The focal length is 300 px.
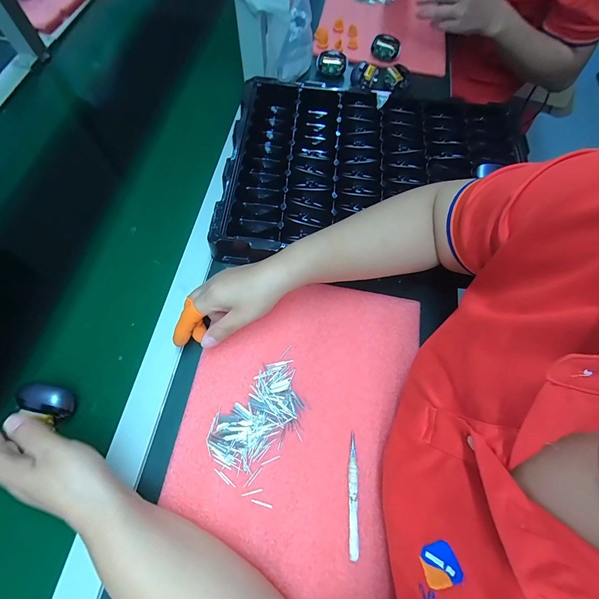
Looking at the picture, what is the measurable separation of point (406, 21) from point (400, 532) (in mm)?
866

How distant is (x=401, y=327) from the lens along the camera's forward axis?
0.393 m

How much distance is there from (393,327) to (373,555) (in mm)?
240

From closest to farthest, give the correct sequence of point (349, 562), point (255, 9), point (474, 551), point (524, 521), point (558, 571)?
point (558, 571)
point (524, 521)
point (474, 551)
point (349, 562)
point (255, 9)

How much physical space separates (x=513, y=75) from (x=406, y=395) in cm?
80.3

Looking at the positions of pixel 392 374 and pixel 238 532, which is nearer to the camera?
pixel 238 532

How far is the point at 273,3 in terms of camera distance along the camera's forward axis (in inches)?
17.41

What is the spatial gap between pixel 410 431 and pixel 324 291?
7.67 inches

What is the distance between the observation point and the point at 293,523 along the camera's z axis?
0.306 metres

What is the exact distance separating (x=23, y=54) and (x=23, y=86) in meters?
0.056

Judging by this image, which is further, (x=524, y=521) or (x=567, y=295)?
(x=567, y=295)

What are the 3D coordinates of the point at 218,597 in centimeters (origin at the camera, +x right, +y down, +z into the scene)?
(-6.5, 23.9, 24.3)

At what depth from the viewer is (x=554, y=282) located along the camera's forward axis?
0.683 feet

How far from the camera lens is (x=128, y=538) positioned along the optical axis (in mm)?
250

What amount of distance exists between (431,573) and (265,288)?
26.1 cm

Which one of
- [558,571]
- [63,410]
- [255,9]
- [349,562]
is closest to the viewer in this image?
[558,571]

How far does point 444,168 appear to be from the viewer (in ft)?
1.537

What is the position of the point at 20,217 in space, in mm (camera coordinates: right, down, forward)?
(-580, -170, 630)

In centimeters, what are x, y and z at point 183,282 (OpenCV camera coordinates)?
(-15.6, -2.3, 40.8)

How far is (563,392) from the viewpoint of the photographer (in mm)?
168

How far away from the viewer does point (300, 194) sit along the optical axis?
1.461ft

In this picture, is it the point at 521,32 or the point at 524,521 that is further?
the point at 521,32

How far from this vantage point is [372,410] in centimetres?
35.3
